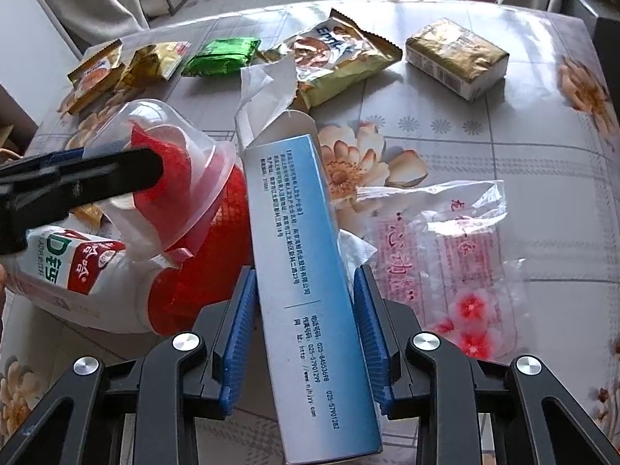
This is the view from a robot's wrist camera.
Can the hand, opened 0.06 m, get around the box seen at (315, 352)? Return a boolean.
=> true
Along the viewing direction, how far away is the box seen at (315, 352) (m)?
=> 0.100 m
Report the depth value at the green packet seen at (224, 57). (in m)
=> 0.299 m
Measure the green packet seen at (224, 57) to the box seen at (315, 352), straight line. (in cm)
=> 28.0 cm
